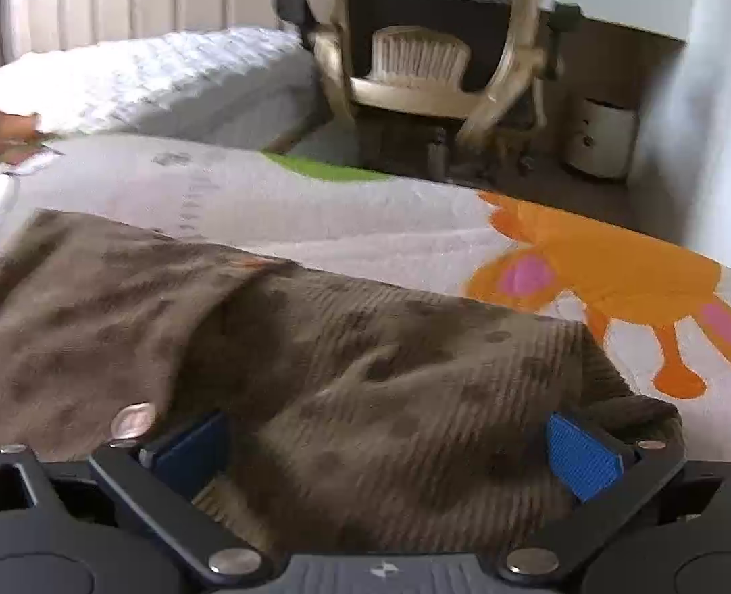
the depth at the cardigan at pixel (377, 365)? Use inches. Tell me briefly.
Around 6.3 in.
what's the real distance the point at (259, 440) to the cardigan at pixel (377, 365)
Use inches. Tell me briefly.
Straight line: 1.7 in.
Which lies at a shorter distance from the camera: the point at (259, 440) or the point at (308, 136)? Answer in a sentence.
It looks like the point at (259, 440) is nearer.
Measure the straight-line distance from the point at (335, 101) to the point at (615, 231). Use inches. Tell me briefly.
Looks like 33.2 in.
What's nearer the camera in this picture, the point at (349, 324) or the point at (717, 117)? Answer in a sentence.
The point at (349, 324) is nearer.
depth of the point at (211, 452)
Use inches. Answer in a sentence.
That's 4.3 in.
